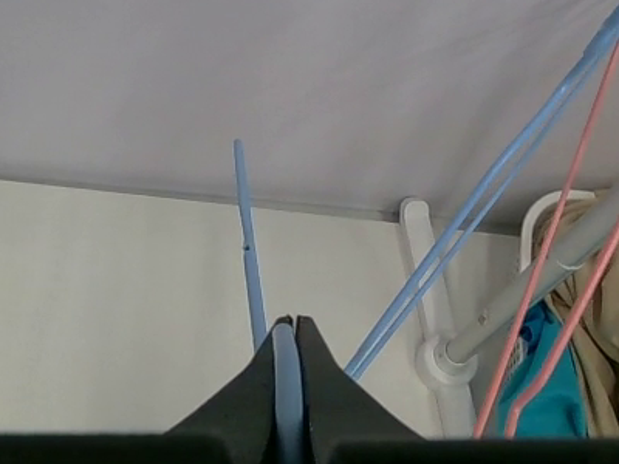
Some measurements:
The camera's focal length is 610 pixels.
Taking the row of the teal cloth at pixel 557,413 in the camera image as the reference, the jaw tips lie above it.
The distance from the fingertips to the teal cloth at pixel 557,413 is 44 centimeters.
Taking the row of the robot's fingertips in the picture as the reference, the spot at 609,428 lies below it.
